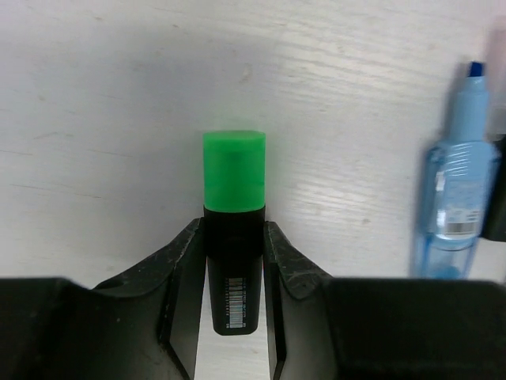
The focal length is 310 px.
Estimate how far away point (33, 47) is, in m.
0.126
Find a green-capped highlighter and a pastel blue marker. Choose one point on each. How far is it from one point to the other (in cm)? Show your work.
Green-capped highlighter: at (234, 153), depth ≈ 12.2 cm
Pastel blue marker: at (461, 164), depth ≈ 12.9 cm
Difference across the image ≈ 9.5 cm
Depth difference = 12.9 − 12.2 = 0.7 cm
Distance = √(difference across the image² + depth difference²) = √(9.5² + 0.7²) = 9.5 cm
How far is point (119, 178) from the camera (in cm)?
14.5
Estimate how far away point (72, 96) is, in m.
0.133
